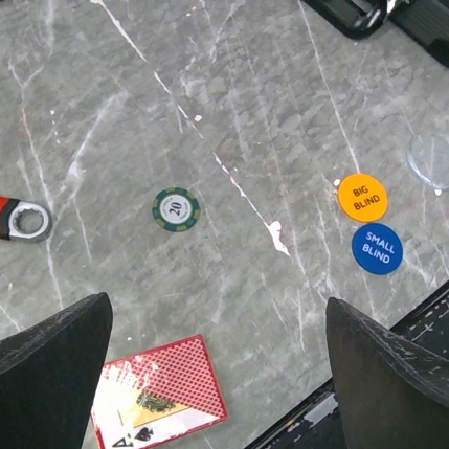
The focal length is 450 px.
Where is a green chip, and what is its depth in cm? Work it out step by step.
Location: (175, 209)
Edges: (152, 209), (200, 209)
Size in pixels = 200 - 152 = 48 px
Actual size ≈ 4.1 cm
Distance from the camera = focal length * actual size / size in pixels = 450 * 4.1 / 48 = 38.4 cm
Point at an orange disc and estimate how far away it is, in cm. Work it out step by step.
Location: (363, 197)
Edges: (338, 197), (387, 197)
Size in pixels = 387 - 338 = 49 px
Actual size ≈ 4.8 cm
Distance from the camera = focal length * actual size / size in pixels = 450 * 4.8 / 49 = 44.1 cm
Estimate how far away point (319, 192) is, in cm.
41.9
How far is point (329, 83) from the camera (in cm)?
46.0
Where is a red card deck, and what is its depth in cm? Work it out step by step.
Location: (158, 395)
Edges: (138, 353), (167, 442)
Size in pixels = sqrt((167 - 138)^2 + (442 - 353)^2) = 94 px
Actual size ≈ 6.4 cm
Distance from the camera = focal length * actual size / size in pixels = 450 * 6.4 / 94 = 30.6 cm
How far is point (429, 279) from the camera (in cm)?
41.2
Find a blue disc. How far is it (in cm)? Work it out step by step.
Location: (377, 247)
Edges: (377, 222), (377, 274)
Size in pixels = 274 - 222 = 52 px
Actual size ≈ 4.9 cm
Distance from the camera = focal length * actual size / size in pixels = 450 * 4.9 / 52 = 42.4 cm
